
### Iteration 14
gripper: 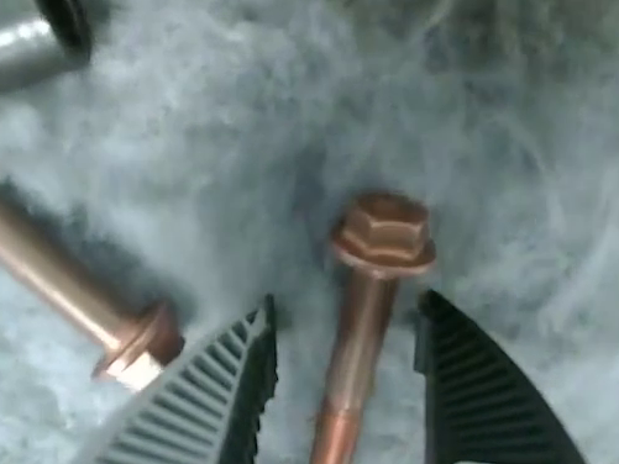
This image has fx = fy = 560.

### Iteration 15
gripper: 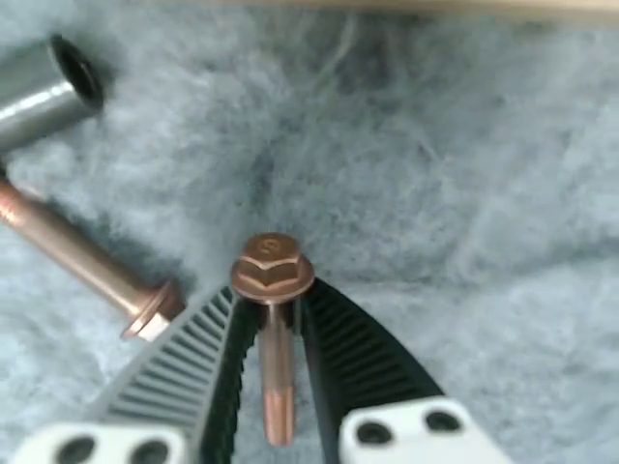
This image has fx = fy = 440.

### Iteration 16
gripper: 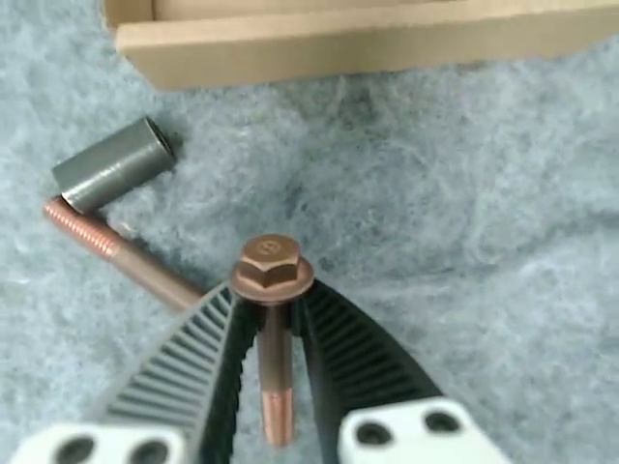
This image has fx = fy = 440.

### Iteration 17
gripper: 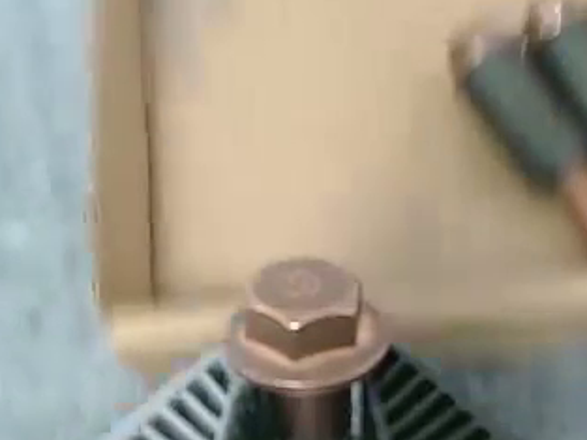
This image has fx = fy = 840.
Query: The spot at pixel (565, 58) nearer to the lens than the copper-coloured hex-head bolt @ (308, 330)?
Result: No.
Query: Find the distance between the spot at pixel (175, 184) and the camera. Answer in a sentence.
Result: The spot at pixel (175, 184) lies at roughly 242 mm from the camera.
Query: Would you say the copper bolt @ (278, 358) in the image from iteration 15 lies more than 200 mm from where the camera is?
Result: No.
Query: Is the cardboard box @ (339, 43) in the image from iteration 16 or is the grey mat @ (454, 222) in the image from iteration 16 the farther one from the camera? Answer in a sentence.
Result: Comparing the grey mat @ (454, 222) in the image from iteration 16 and the cardboard box @ (339, 43) in the image from iteration 16, the more distant object is the grey mat.
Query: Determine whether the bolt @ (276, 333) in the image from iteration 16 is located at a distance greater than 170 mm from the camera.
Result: No.
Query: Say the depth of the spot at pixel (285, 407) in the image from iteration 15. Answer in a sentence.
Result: Relative to the camera, the spot at pixel (285, 407) in the image from iteration 15 sits at a depth of 131 mm.
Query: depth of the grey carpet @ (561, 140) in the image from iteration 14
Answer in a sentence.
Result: The camera is separated from the grey carpet @ (561, 140) in the image from iteration 14 by 101 mm.
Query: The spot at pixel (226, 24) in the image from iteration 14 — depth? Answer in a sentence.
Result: The camera sees the spot at pixel (226, 24) in the image from iteration 14 at a depth of 99 mm.
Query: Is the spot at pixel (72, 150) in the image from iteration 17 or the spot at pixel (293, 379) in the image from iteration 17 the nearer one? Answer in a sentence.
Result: Of the two, the spot at pixel (72, 150) in the image from iteration 17 and the spot at pixel (293, 379) in the image from iteration 17, the one nearest the camera is the spot at pixel (293, 379) in the image from iteration 17.
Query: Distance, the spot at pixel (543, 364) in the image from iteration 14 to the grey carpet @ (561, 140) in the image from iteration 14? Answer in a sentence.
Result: The direct distance between the spot at pixel (543, 364) in the image from iteration 14 and the grey carpet @ (561, 140) in the image from iteration 14 works out to 49 mm.
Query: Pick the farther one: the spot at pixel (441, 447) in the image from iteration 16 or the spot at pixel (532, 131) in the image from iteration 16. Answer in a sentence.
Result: Between the spot at pixel (441, 447) in the image from iteration 16 and the spot at pixel (532, 131) in the image from iteration 16, the greater distance from the camera belongs to the spot at pixel (532, 131) in the image from iteration 16.
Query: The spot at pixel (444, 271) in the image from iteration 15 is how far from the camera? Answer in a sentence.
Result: From the lens, the spot at pixel (444, 271) in the image from iteration 15 is about 125 mm away.
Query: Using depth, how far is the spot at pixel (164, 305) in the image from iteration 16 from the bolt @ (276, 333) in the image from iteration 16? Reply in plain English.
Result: Straight-line distance, the spot at pixel (164, 305) in the image from iteration 16 to the bolt @ (276, 333) in the image from iteration 16: 49 mm.
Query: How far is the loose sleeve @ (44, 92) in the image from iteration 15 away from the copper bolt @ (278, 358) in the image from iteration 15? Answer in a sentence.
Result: In the real scene, the loose sleeve @ (44, 92) in the image from iteration 15 and the copper bolt @ (278, 358) in the image from iteration 15 are separated by 90 mm, point to point.
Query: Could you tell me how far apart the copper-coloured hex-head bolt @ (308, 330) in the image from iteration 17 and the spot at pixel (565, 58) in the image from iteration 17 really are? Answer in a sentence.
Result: The distance from the copper-coloured hex-head bolt @ (308, 330) in the image from iteration 17 to the spot at pixel (565, 58) in the image from iteration 17 is 133 mm.
